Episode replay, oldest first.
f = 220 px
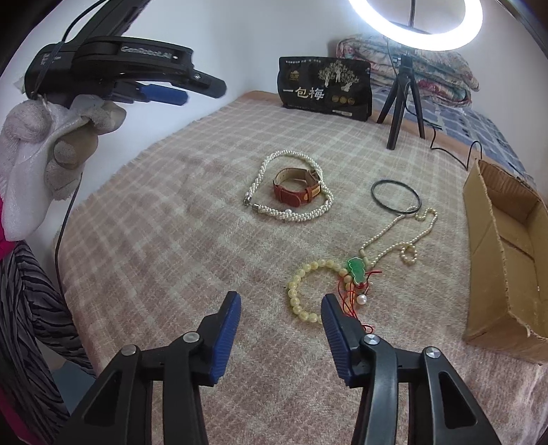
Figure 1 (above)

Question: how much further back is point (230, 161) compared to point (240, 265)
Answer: 13.4 centimeters.

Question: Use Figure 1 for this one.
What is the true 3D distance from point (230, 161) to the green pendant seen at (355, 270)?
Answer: 25.6 centimeters.

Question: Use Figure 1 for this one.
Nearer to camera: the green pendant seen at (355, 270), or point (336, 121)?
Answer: The green pendant seen at (355, 270).

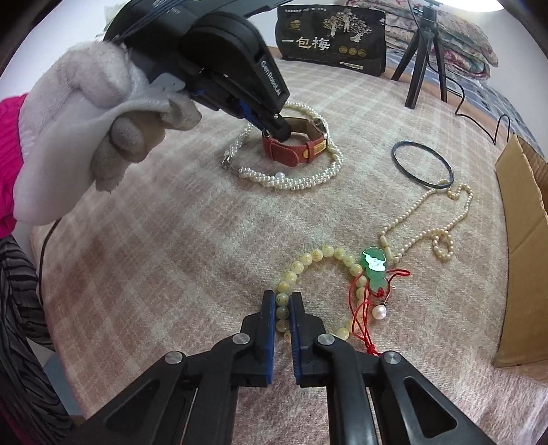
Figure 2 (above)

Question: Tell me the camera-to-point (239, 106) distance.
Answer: 17.2 centimeters.

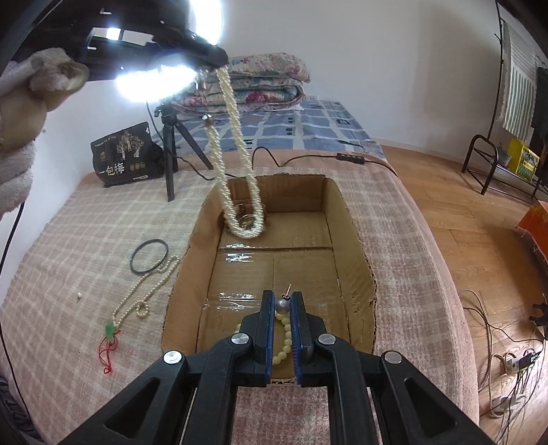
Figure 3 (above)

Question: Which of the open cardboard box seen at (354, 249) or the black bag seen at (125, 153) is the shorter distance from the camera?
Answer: The open cardboard box.

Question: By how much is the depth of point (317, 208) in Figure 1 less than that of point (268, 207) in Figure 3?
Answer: 8.8 centimeters.

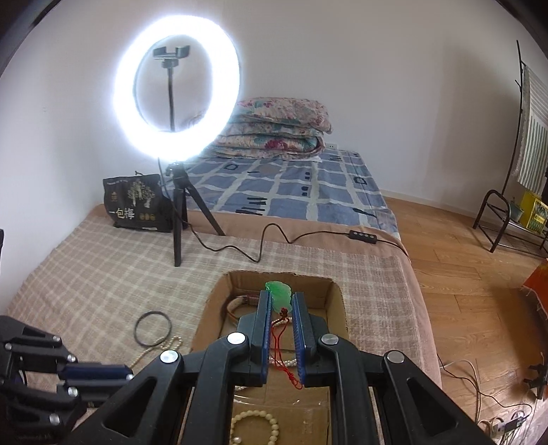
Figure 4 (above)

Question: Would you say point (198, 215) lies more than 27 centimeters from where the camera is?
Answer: Yes.

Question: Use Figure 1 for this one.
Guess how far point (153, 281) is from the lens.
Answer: 20.2 centimeters.

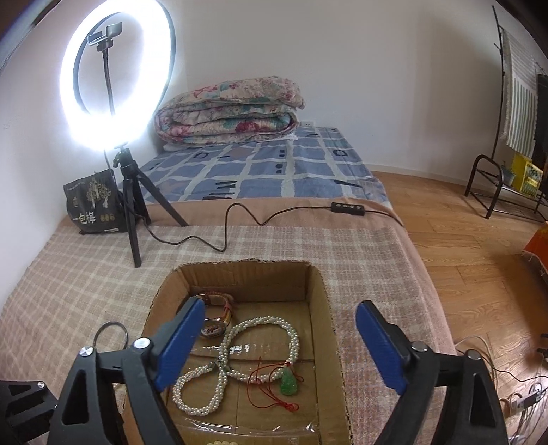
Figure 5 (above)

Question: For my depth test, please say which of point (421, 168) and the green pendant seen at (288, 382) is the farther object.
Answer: Point (421, 168).

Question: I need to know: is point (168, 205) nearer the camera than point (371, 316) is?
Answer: No.

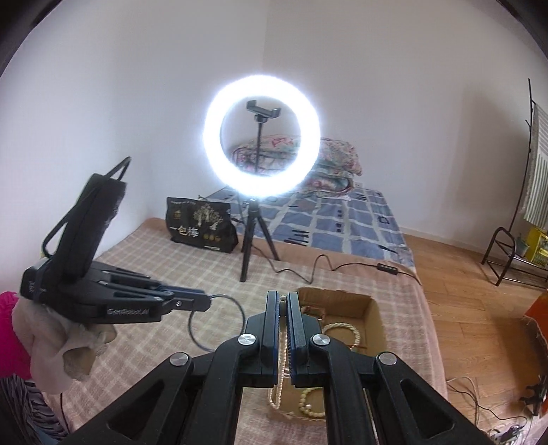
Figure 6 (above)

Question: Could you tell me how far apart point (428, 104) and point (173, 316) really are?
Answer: 189.4 centimeters.

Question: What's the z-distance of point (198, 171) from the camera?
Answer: 104.4 centimeters.

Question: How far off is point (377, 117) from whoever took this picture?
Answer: 133.4 centimeters.

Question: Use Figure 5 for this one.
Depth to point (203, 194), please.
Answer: 56.1 centimeters.

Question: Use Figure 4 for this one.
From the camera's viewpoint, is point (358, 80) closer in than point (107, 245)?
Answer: No.

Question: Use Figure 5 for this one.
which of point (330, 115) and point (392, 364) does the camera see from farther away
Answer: Point (330, 115).

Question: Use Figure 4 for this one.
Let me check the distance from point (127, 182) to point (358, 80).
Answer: 143.4 centimeters.

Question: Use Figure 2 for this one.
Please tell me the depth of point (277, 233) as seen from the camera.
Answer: 14.6 centimeters.

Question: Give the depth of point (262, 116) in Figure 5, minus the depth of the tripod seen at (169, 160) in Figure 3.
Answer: 53.7 centimeters.

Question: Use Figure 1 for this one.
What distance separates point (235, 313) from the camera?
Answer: 10.1 centimeters.

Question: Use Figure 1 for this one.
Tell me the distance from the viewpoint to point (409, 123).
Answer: 43.0 centimeters.

